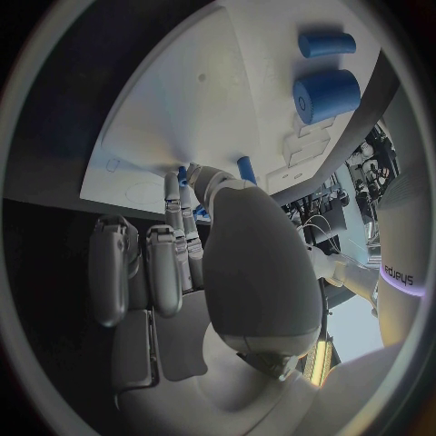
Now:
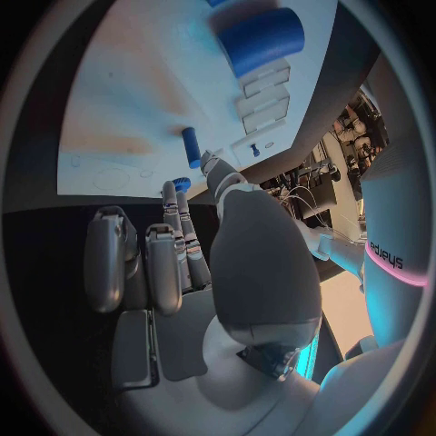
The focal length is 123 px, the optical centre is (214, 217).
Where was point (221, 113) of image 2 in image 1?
[271, 146]
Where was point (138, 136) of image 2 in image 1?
[194, 155]
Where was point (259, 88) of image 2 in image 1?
[309, 130]
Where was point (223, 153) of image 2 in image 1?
[259, 180]
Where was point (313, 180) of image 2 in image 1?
[324, 205]
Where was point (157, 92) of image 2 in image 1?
[230, 115]
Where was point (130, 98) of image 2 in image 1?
[203, 113]
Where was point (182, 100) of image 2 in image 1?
[246, 129]
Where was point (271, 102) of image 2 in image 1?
[315, 142]
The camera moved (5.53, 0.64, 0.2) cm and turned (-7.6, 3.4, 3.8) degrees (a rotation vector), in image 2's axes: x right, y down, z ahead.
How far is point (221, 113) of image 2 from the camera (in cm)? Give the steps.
In image 1: (271, 146)
Lens distortion: too large to triangulate
Depth by eye ≈ 13.9 cm
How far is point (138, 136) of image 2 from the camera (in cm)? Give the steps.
In image 1: (194, 155)
Lens distortion: too large to triangulate
Depth by eye ≈ 11.5 cm
